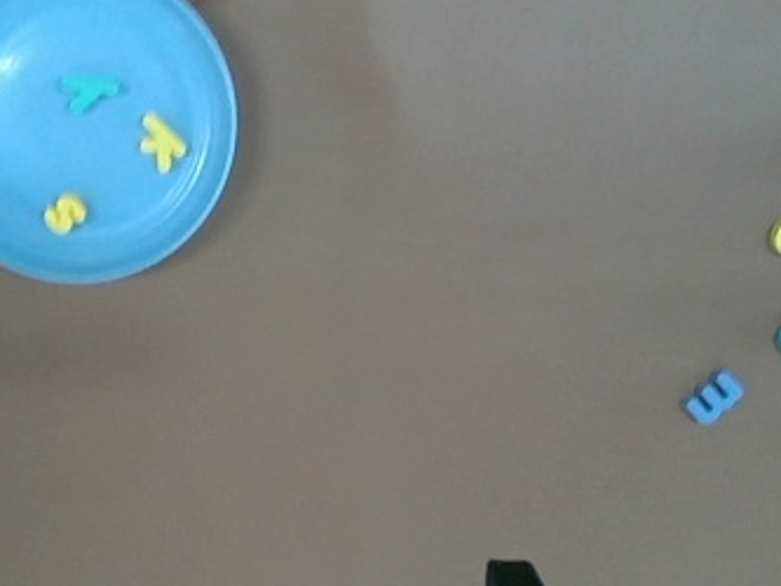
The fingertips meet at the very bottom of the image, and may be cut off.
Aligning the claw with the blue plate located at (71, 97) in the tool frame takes 12.0 cm left and 11.4 cm up.
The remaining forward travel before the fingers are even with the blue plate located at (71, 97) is 41.2 cm.
